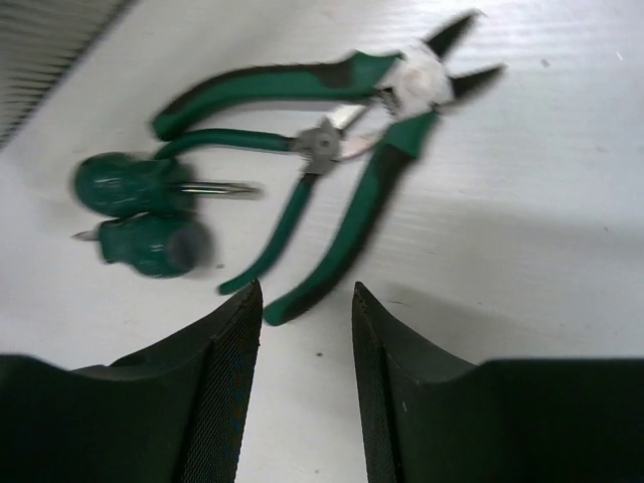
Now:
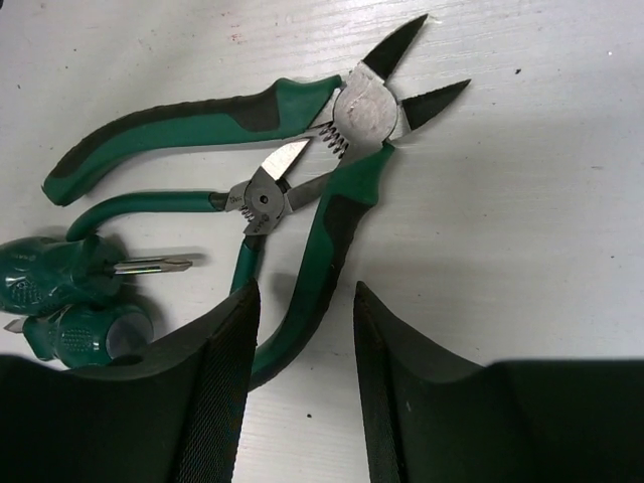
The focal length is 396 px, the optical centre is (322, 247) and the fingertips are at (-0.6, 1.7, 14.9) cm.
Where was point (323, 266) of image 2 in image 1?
[366, 206]
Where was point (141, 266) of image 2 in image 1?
[208, 187]
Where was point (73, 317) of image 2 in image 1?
[143, 223]
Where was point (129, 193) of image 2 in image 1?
[213, 128]
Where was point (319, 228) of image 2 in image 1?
[366, 171]
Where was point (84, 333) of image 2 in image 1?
[149, 237]
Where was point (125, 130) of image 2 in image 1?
[227, 80]
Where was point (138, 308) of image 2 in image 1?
[195, 228]
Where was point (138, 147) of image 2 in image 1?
[235, 94]
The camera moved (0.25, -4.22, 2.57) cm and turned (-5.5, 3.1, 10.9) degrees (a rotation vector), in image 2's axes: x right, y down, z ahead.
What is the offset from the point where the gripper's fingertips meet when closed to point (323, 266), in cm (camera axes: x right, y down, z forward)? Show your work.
Same point in image 1: (366, 206)
Lens distortion: small
Without the rotation = (366, 206) rotated by (5.5, -3.1, -10.9) degrees = (333, 162)
Disparity in y = 162 − 266 = -104 px
Pixels from centre = 162 − 247 = -85 px
Depth = (focal length × move down − pixels from centre × move ahead) ÷ disparity = (396 × (-4.22) − (-85) × 2.57) ÷ (-104) = (-1671.12 − (-218.45)) ÷ (-104) = -1452.67 ÷ (-104) = 14.0 cm
Right of the camera = (x − centre x) × depth ÷ focal length = (323 − 322) × 14.0 ÷ 396 = 0.0 cm
Down from the camera = (y − centre y) × depth ÷ focal length = (266 − 247) × 14.0 ÷ 396 = 0.7 cm
From the fingertips = (right, down, depth) − fingertips = (0.0, 0.7, 14.0) − (-0.6, 1.7, 14.9) = (0.6, -1.0, -0.9) cm
If I closed now, would that point be between the fingertips? maybe
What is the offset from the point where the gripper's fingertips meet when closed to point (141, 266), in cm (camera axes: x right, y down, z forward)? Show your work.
Same point in image 1: (208, 187)
Lens distortion: small
Without the rotation = (208, 187) rotated by (5.5, -3.1, -10.9) degrees = (169, 172)
Disparity in y = 172 − 266 = -94 px
Pixels from centre = 172 − 247 = -75 px
Depth = (focal length × move down − pixels from centre × move ahead) ÷ disparity = (396 × (-4.22) − (-75) × 2.57) ÷ (-94) = (-1671.12 − (-192.75)) ÷ (-94) = -1478.37 ÷ (-94) = 15.7 cm
Right of the camera = (x − centre x) × depth ÷ focal length = (141 − 322) × 15.7 ÷ 396 = -7.2 cm
Down from the camera = (y − centre y) × depth ÷ focal length = (266 − 247) × 15.7 ÷ 396 = 0.8 cm
From the fingertips = (right, down, depth) − fingertips = (-7.2, 0.8, 15.7) − (-0.6, 1.7, 14.9) = (-6.6, -0.9, 0.8) cm
If I closed now, would that point be between the fingertips? no
